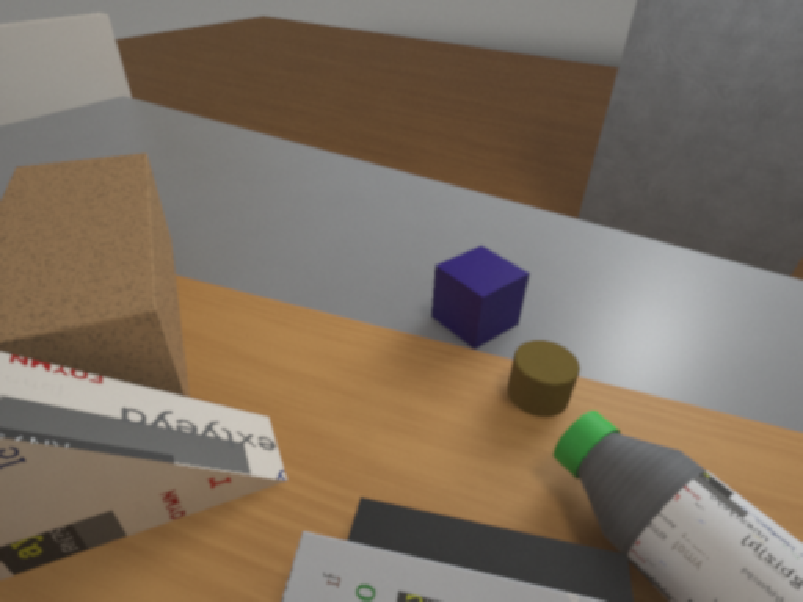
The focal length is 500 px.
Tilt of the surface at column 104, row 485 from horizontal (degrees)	90 degrees
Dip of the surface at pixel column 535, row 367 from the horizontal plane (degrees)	1 degree
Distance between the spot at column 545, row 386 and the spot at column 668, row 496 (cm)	8cm
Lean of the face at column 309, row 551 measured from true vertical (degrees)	73 degrees
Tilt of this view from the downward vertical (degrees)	53 degrees
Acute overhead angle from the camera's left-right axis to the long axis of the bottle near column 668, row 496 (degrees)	56 degrees
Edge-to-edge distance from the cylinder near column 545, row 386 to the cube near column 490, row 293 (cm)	3cm
